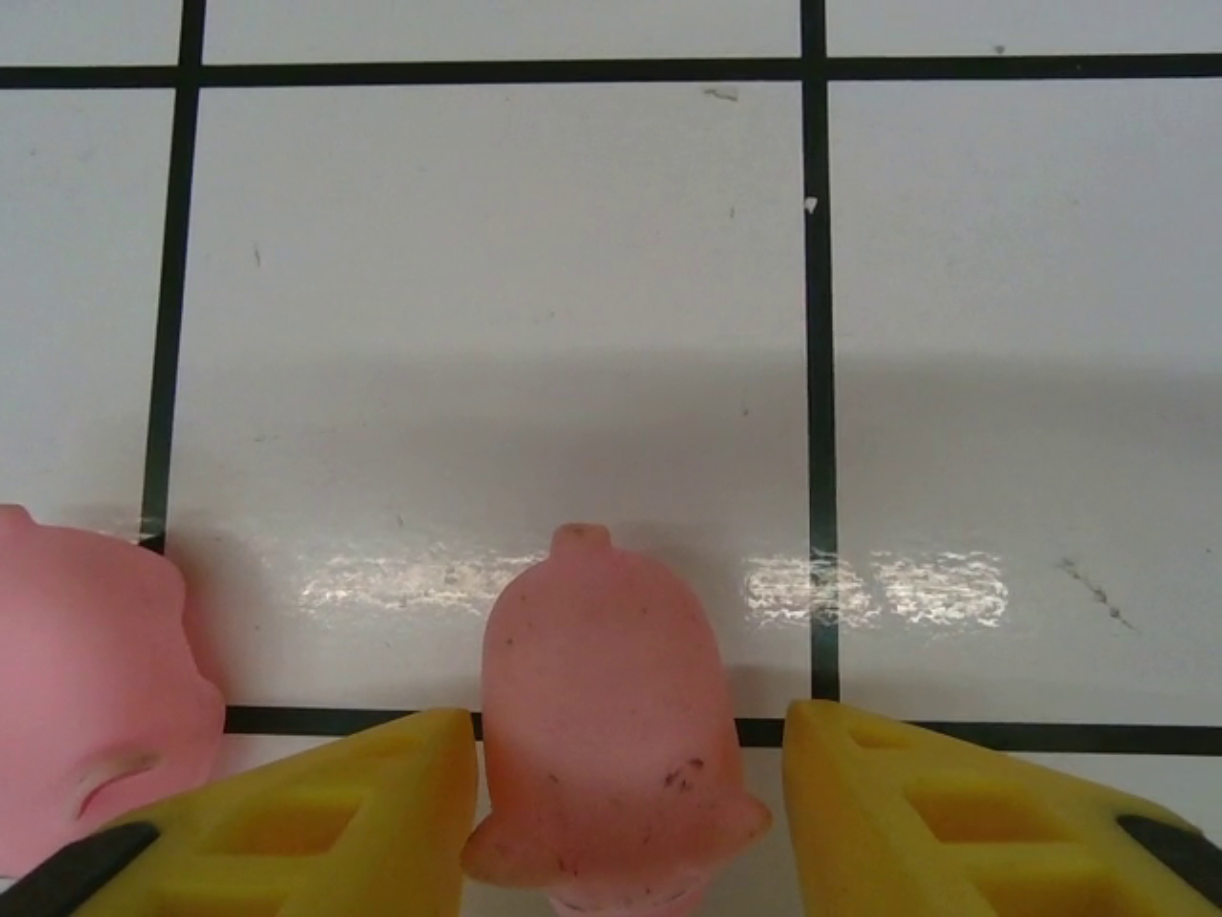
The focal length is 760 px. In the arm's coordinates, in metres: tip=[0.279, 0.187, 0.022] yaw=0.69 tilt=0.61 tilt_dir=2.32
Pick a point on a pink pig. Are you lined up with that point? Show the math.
Pink pig: at (621, 801)
Where the gripper would land if it went straight down: (627, 744)
Gap right in the image ≈ 0.000 m
Gap up in the image ≈ -0.004 m
Image right, in the arm's axes = (cos(yaw), sin(yaw)) = (cos(0.69), sin(0.69)) = (0.771, 0.637)
Image up, in the arm's axes = (-sin(yaw), cos(yaw)) = (-0.637, 0.771)
Move = gap right * image right + gap up * image up = 0.000 * (0.771, 0.637) + (-0.004) * (-0.637, 0.771) = (0.003, -0.003) m
Goal = tip + move = (0.279, 0.187) + (0.003, -0.003) = (0.282, 0.184) m
Length of the move = sqrt(0.003^2 + (-0.003)^2) = 0.004 m
Lined up (within 0.02 m)? 0.004 < 0.02, so yes
